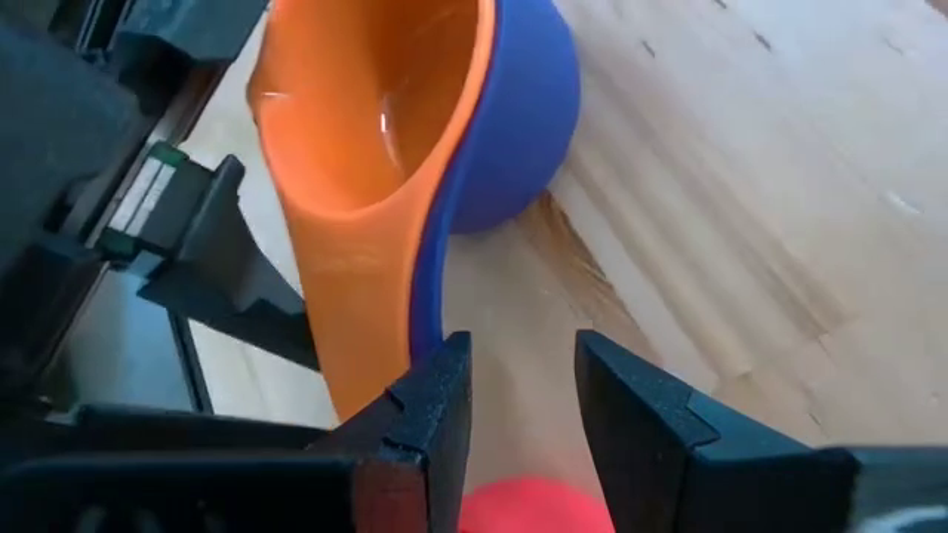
required lateral move for the orange cup at [371, 119]	left
the handles at [388, 319] left-right offset (mm)	32 left
TCP vertical move in camera frame for the orange cup at [371, 119]	up
claw tip to the blue-purple cup at [526, 104] distance (mm)	56
